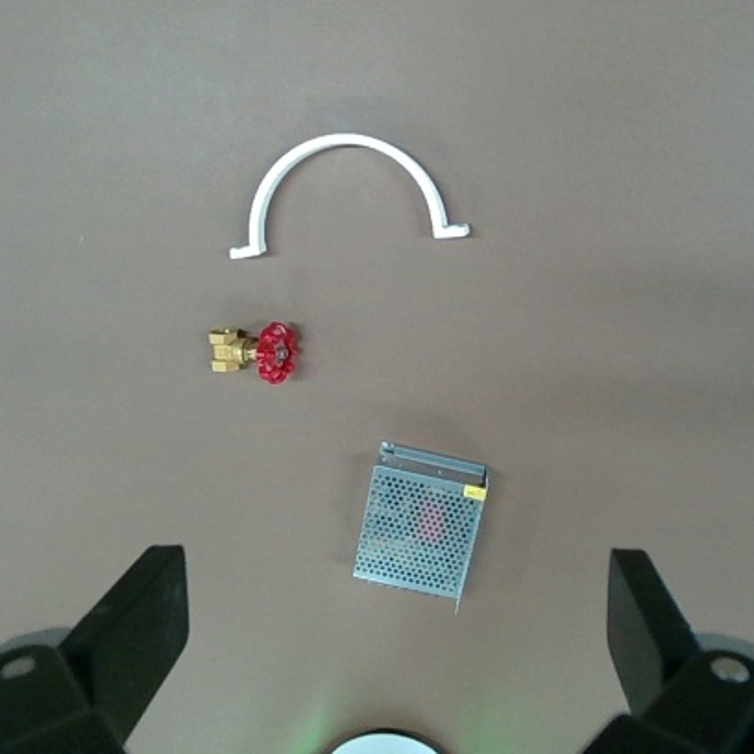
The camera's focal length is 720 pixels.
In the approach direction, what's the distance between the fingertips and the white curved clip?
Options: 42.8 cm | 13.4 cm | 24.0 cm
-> 42.8 cm
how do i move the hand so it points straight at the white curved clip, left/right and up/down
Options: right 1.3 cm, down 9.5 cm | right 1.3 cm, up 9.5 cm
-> right 1.3 cm, up 9.5 cm
